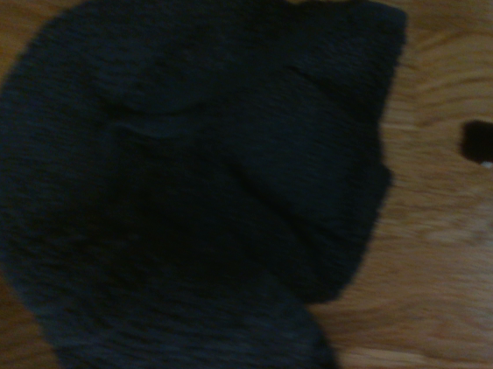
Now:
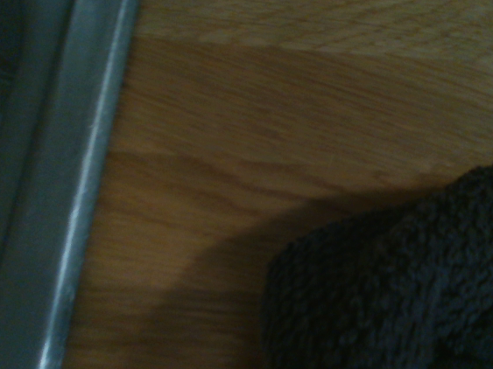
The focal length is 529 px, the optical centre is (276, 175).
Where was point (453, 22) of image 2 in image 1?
out of view
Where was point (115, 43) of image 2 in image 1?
out of view
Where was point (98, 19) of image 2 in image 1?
out of view
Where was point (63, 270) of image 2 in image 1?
out of view
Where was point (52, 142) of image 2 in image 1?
out of view
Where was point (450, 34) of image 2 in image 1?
out of view
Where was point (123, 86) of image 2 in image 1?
out of view
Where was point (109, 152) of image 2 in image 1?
out of view
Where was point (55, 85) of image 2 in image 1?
out of view
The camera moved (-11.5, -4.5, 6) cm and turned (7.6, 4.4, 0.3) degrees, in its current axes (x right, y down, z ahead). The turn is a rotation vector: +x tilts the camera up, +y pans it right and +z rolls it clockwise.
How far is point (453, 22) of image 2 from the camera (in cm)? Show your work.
In image 1: out of view, so can't triangulate
Depth by eye ≈ 24.1 cm
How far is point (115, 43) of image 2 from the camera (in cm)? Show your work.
In image 1: out of view, so can't triangulate
Depth by eye ≈ 22.9 cm
